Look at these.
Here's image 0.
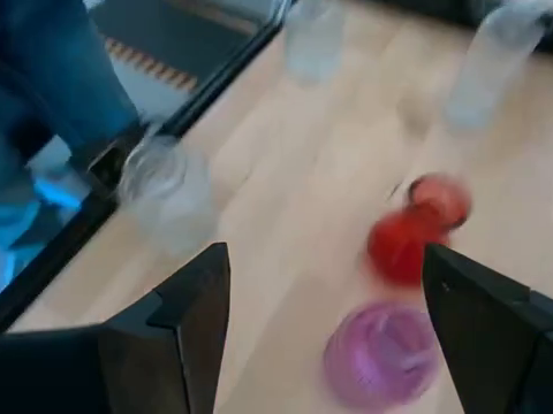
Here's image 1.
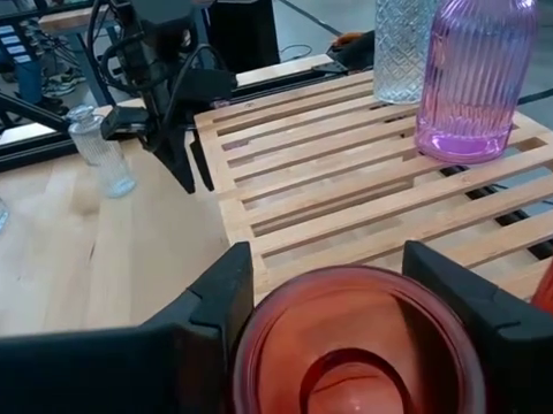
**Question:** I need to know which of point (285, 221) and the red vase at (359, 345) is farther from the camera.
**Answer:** point (285, 221)

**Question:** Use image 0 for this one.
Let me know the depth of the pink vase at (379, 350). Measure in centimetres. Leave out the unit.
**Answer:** 20

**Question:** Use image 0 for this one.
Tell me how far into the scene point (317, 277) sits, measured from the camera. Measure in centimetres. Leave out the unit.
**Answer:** 33

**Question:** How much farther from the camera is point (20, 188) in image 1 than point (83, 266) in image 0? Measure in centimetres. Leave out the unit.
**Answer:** 29

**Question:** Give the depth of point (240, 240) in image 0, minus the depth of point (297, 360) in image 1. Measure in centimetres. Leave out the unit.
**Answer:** 29

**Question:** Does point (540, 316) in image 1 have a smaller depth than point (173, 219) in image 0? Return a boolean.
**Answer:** true

